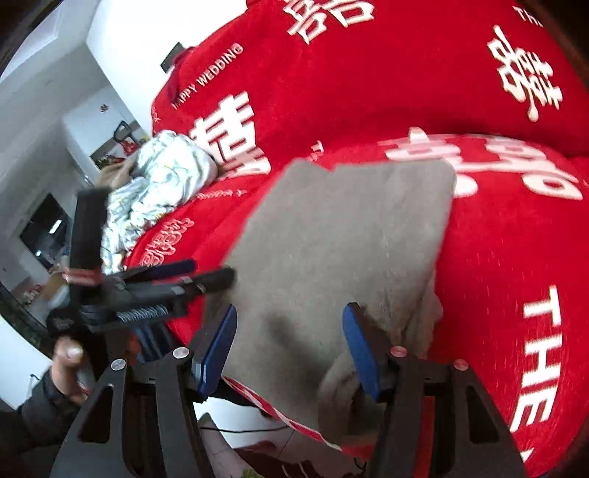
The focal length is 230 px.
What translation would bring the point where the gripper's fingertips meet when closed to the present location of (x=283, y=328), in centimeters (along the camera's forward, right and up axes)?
(1.5, -0.4, -1.5)

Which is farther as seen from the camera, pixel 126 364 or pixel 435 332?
pixel 435 332

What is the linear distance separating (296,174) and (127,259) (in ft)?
2.45

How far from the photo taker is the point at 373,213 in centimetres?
16.7

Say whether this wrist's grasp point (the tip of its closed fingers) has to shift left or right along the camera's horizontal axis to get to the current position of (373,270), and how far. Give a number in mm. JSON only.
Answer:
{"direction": "right", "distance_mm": 53}

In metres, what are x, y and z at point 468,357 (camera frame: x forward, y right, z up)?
(0.102, 0.119, -0.070)

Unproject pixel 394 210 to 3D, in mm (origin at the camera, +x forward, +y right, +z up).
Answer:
(157, 80, 31)

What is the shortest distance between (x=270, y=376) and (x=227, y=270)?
0.319ft

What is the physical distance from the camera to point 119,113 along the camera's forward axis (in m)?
1.87

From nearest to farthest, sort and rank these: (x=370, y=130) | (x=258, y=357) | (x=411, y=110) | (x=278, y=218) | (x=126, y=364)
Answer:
(x=126, y=364) → (x=258, y=357) → (x=278, y=218) → (x=411, y=110) → (x=370, y=130)

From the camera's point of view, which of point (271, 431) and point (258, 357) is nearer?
point (258, 357)

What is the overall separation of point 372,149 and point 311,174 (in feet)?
0.78

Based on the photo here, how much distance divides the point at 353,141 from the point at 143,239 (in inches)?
28.61

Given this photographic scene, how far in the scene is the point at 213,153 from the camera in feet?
2.46

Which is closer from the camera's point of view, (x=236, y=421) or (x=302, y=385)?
(x=302, y=385)

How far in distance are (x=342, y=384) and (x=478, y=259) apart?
150mm

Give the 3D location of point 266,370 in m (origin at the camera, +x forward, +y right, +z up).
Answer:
(0.134, -0.015, -0.079)

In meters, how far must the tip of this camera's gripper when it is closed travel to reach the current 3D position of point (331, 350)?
0.03

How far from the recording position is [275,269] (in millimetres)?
182

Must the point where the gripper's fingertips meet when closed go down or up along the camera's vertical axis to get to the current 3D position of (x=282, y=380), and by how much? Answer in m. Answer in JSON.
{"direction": "down", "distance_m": 0.045}

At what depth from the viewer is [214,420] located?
23.71 inches

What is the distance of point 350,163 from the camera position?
15.46 inches

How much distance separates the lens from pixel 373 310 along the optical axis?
11.9 centimetres

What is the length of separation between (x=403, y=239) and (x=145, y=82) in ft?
5.86

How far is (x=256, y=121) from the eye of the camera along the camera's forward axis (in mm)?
593

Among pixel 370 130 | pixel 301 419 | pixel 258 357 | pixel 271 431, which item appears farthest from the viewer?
pixel 271 431

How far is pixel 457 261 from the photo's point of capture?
0.15m
